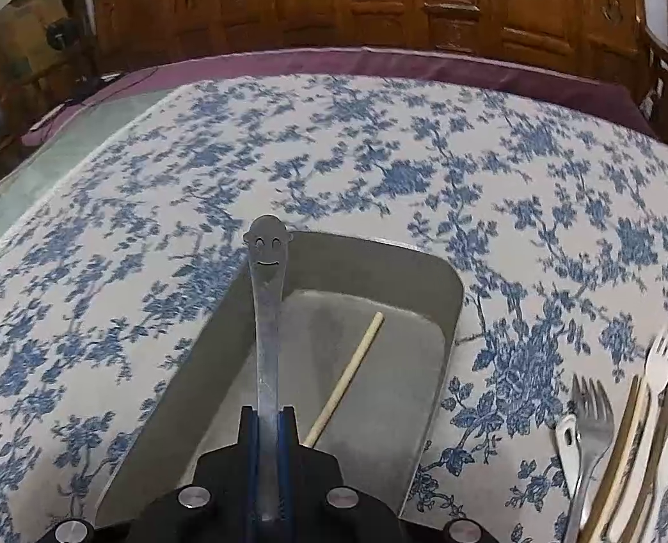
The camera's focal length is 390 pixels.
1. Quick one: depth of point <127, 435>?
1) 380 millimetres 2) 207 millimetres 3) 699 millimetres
2)
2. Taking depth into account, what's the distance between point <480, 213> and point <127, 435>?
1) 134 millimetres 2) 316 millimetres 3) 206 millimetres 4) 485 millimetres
2)
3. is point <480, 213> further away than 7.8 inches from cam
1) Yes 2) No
1)
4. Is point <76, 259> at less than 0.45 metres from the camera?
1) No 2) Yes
2)
